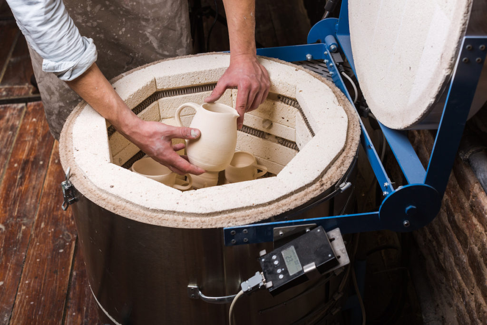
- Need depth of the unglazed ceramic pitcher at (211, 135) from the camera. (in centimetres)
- ~153.0 cm
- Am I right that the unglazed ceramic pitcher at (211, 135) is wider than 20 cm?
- no
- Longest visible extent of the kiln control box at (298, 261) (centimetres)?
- ~13.3 cm
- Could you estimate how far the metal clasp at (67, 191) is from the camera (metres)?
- ~1.414 m
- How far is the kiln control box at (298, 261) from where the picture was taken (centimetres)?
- ~125.5 cm
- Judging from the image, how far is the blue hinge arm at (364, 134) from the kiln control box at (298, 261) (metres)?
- ~0.397 m
